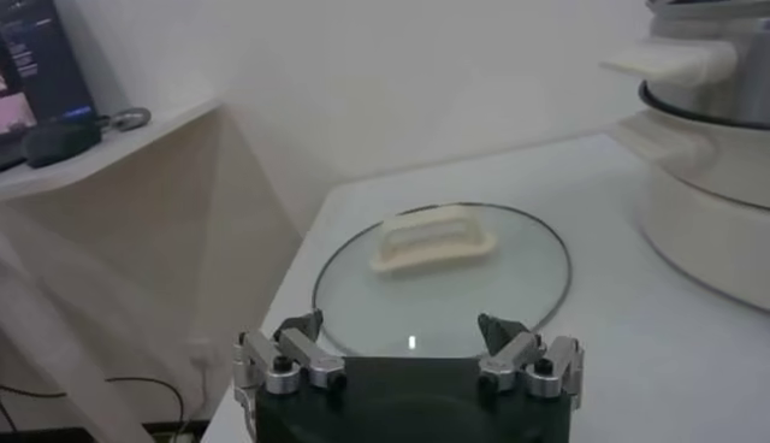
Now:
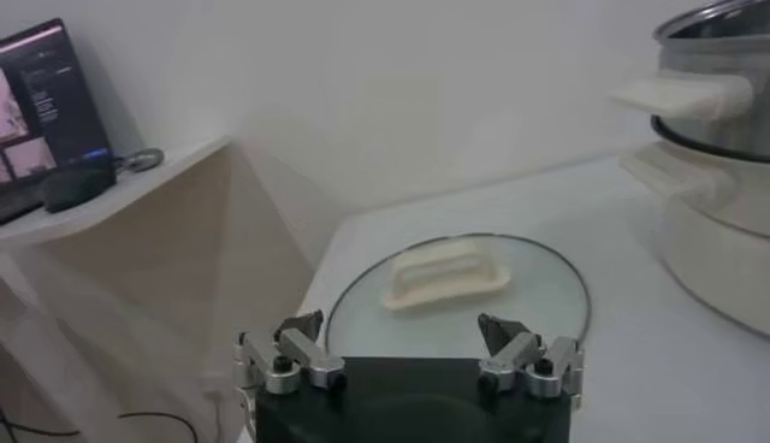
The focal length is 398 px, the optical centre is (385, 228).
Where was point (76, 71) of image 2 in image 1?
[56, 24]
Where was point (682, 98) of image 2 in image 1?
[670, 62]
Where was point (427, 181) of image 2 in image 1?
[418, 151]
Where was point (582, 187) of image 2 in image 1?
[570, 161]
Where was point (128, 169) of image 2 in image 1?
[113, 127]
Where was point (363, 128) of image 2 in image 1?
[355, 95]
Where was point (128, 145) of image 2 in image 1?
[112, 104]
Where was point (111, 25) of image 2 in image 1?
out of view
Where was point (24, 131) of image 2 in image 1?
[3, 85]
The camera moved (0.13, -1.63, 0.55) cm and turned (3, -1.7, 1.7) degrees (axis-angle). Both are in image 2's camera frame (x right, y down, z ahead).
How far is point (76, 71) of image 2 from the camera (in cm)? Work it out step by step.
In image 1: (56, 24)
Lens distortion: small
With the camera's turn undone = (56, 24) rotated by (-3, 1.7, -1.7) degrees = (78, 63)
Parallax in y = 63 - 71 = -8 px, too small to triangulate
Estimated depth ≈ 66.8 cm
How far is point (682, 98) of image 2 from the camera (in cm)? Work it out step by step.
In image 1: (670, 62)
Lens distortion: small
With the camera's turn undone = (670, 62) rotated by (-3, 1.7, -1.7) degrees = (677, 74)
Parallax in y = 74 - 98 = -24 px
Pixels from centre = 74 - 228 = -154 px
Depth = (focal length * move down - pixels from centre * move ahead) / parallax = (398 * (-1.63) - (-154) * 0.55) / (-24) = (-648.74 - (-84.7)) / (-24) = -564.04 / (-24) = 23.5 cm
